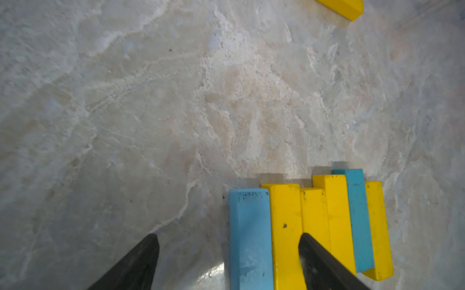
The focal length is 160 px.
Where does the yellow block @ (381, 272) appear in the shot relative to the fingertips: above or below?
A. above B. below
B
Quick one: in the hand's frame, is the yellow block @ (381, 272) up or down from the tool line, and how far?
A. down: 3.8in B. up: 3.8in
A
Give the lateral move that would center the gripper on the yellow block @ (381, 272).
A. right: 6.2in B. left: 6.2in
A
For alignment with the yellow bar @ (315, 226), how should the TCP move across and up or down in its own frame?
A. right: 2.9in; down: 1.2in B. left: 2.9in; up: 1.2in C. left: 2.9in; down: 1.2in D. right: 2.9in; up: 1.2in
A
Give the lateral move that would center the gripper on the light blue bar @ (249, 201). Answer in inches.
Right: 0.6in
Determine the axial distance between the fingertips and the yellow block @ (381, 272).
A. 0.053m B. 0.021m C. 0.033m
C
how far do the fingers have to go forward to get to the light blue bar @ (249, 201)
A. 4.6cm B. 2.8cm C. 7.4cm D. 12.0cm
B
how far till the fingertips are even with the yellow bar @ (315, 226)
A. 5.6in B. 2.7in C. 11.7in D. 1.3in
D
